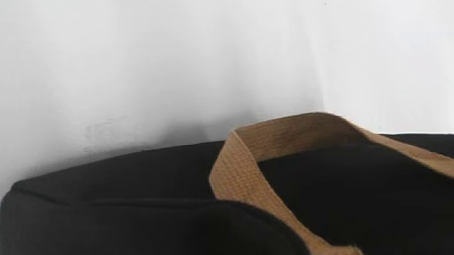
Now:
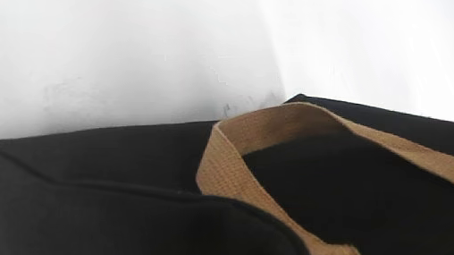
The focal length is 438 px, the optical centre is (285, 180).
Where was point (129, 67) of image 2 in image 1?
[173, 107]
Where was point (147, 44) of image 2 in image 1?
[194, 84]
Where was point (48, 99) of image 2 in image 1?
[90, 139]
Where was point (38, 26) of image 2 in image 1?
[87, 62]
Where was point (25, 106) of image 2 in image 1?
[65, 145]
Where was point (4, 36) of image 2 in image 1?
[51, 71]
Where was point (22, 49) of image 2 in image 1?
[68, 86]
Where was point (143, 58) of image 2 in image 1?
[188, 98]
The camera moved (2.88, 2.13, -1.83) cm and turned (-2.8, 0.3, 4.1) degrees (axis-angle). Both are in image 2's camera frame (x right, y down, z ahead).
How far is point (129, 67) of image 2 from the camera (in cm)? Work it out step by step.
Match in image 1: (173, 107)
Lens distortion: small
Corrected for the turn = (173, 107) rotated by (2.8, -0.3, -4.1) degrees = (164, 93)
Shift in x = 164 - 129 = 35 px
Pixels from centre = 164 - 285 = -121 px
Depth = (focal length · move right - pixels from centre · move ahead) / shift = (438 · 2.88 - (-121) · (-1.83)) / 35 = (1261.44 - 221.43) / 35 = 1040.01 / 35 = 29.7 cm
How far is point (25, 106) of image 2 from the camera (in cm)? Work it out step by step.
Match in image 1: (65, 145)
Lens distortion: small
Corrected for the turn = (65, 145) rotated by (2.8, -0.3, -4.1) degrees = (58, 139)
Shift in x = 58 - 25 = 33 px
Pixels from centre = 58 - 285 = -227 px
Depth = (focal length · move right - pixels from centre · move ahead) / shift = (438 · 2.88 - (-227) · (-1.83)) / 33 = (1261.44 - 415.41) / 33 = 846.03 / 33 = 25.6 cm
